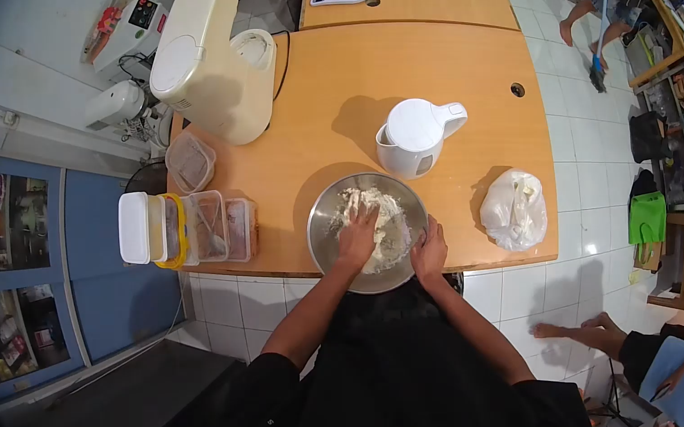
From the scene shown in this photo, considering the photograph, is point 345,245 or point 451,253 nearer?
point 345,245

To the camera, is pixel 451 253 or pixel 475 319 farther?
pixel 451 253

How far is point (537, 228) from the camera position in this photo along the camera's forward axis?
586 mm

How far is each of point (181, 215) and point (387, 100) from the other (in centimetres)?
61.4

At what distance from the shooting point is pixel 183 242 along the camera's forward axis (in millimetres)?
618

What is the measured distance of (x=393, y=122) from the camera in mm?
483

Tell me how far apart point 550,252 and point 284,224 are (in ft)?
2.454

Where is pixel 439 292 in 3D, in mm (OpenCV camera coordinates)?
(181, 151, 485)

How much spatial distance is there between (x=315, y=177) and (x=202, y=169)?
33.1 centimetres

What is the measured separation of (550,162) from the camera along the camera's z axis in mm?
613

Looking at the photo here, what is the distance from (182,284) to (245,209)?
3.911 feet

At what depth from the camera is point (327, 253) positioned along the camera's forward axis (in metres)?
0.649

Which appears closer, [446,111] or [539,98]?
[446,111]

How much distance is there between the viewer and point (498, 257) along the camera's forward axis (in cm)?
63.2

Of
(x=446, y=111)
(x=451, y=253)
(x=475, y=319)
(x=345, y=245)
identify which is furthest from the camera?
(x=451, y=253)

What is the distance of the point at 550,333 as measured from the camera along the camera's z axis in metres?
1.166

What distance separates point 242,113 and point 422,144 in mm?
417

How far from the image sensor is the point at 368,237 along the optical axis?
60.6 centimetres

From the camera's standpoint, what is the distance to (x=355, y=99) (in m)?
0.703

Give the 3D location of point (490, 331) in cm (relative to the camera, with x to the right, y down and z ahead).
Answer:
(24.0, 19.9, 38.2)

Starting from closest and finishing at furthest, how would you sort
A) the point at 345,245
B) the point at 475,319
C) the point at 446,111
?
the point at 475,319, the point at 446,111, the point at 345,245

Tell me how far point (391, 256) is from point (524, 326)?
1168 mm

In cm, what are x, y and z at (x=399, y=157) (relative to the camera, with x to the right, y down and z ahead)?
(13.6, -13.3, 64.8)
